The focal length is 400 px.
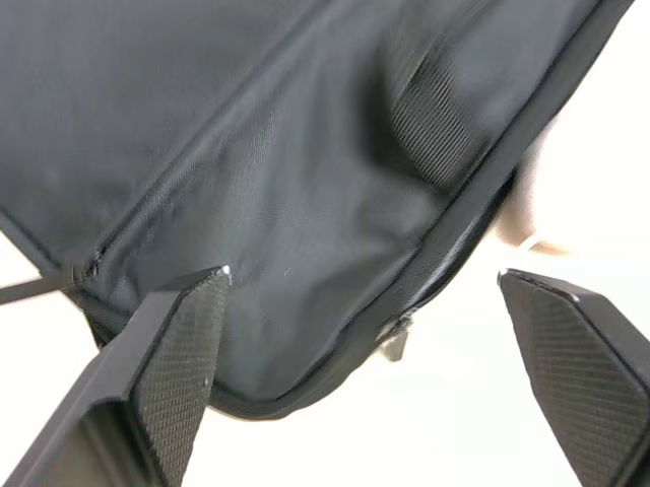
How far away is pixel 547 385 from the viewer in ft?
0.268

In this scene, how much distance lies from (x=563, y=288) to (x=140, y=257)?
0.149 meters

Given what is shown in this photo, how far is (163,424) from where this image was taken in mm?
64

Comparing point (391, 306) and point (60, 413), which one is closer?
point (60, 413)

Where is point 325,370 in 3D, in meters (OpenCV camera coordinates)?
(0.000, 0.047, 0.148)

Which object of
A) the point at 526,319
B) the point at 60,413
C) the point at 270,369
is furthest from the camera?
the point at 270,369

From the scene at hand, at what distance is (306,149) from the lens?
0.593 ft

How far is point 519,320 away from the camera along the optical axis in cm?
9.4

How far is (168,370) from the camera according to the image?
67mm

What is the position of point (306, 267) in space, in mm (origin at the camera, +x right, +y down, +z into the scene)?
(-8, 10, 167)

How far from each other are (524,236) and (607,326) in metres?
0.113

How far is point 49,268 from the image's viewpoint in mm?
164

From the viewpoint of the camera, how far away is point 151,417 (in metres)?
0.062

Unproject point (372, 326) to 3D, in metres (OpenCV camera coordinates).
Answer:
(0.018, 0.032, 0.154)

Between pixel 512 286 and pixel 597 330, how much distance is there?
0.099 feet

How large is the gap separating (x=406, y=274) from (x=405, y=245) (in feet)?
0.045

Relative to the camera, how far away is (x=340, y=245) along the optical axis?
170mm

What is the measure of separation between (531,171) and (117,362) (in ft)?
0.599

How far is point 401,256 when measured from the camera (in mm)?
167

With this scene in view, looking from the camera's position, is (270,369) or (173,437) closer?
(173,437)

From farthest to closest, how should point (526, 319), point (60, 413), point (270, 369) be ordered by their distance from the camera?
point (270, 369)
point (526, 319)
point (60, 413)

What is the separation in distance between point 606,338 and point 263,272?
12.2 centimetres
